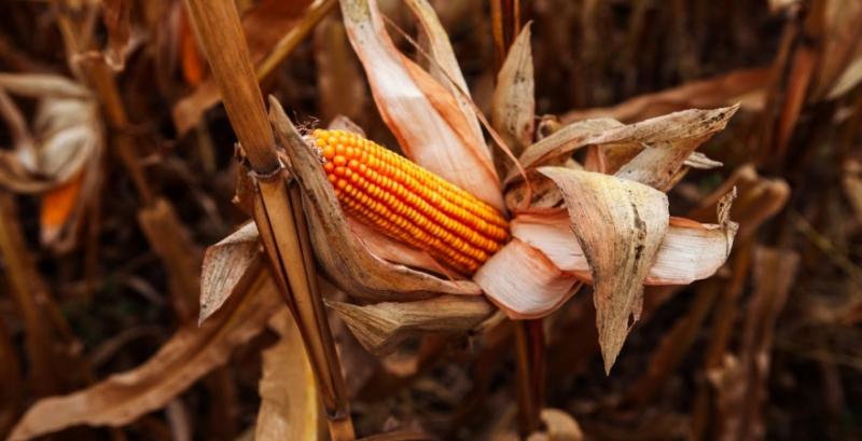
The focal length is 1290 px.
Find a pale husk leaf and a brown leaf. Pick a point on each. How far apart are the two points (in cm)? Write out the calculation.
Pale husk leaf: pixel (671, 257), depth ≈ 101.9 cm
Brown leaf: pixel (343, 239), depth ≈ 97.8 cm
Offset across the image ≈ 25.7 cm
Depth offset = 101.9 - 97.8 = 4.1 cm
Total distance = √(offset across the image² + depth offset²) = √(25.7² + 4.1²) = 26.0 cm
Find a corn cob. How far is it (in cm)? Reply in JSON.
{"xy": [411, 201], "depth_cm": 101.1}
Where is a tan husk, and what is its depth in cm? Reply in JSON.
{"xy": [627, 135], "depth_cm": 103.7}
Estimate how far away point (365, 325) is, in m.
1.023
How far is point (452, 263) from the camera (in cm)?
110.0
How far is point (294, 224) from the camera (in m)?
0.976
